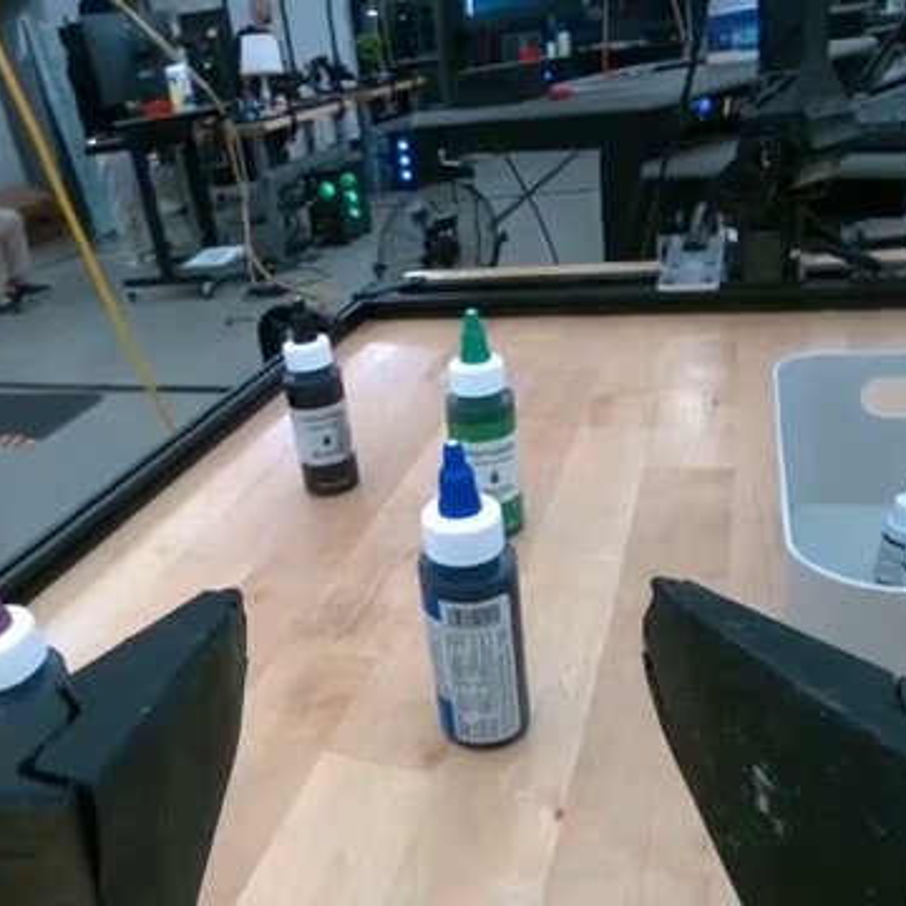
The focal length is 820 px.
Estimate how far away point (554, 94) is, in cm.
117.0
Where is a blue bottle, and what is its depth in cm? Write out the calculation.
Location: (471, 605)
Edge pixels: (420, 599), (520, 587)
Span in the image = √((520 − 420)² + (599 − 587)²) = 101 px
Physical span ≈ 3.5 cm
Distance = focal length × physical span / span in the image = 820 × 3.5 / 101 = 28.4 cm
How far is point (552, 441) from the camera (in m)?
0.52
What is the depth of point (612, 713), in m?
0.31
